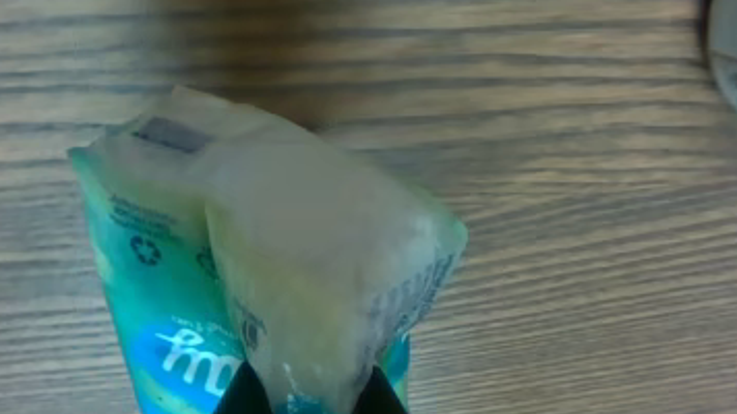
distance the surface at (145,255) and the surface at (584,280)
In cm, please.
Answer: 13.8 cm
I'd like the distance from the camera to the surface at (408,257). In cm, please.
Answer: 9.0 cm
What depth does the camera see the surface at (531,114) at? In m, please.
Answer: 0.166 m
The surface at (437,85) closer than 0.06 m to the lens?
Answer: no
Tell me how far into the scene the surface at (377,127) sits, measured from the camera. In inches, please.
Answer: 6.3 in
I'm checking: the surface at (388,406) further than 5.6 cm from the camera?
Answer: yes
